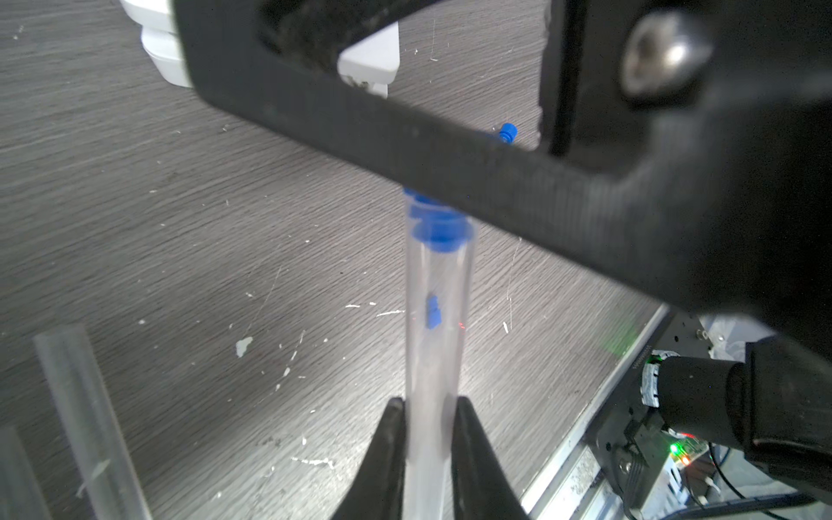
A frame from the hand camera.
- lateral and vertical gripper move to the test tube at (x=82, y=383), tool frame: 163 mm to the left, then 28 mm down
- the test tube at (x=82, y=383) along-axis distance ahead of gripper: 36 mm
